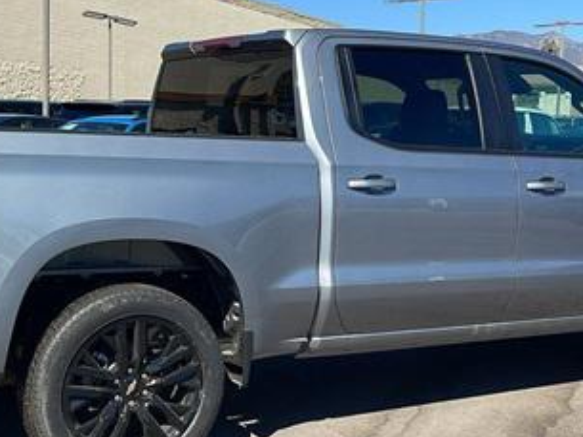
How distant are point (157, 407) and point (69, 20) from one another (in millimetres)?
38195

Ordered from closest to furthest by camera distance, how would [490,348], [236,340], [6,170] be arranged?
[6,170], [236,340], [490,348]

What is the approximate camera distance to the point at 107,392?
14.3 feet

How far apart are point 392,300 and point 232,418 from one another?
1.13 metres

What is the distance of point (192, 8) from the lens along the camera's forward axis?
47.4 m

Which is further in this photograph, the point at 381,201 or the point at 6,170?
the point at 381,201

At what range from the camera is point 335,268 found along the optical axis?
481 centimetres

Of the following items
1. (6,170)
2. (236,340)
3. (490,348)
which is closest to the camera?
(6,170)

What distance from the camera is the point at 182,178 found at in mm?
4375

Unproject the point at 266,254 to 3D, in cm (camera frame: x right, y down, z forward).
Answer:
(-11, 16, 461)

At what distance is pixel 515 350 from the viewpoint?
713 centimetres

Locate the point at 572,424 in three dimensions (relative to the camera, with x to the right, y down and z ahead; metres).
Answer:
(1.47, 1.08, 5.40)

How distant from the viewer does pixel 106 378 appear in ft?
14.2

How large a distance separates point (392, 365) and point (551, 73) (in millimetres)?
2107

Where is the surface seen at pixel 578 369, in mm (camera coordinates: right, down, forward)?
(1849, 974, 6656)

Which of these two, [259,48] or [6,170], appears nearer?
[6,170]

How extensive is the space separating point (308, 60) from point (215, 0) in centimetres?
4515

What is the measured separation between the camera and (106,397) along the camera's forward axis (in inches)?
171

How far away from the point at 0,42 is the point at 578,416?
34.7 metres

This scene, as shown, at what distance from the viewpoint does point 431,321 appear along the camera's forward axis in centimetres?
517

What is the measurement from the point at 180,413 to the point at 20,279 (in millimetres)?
968

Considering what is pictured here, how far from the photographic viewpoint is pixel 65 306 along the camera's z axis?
4437 millimetres

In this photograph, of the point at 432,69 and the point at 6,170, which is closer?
the point at 6,170
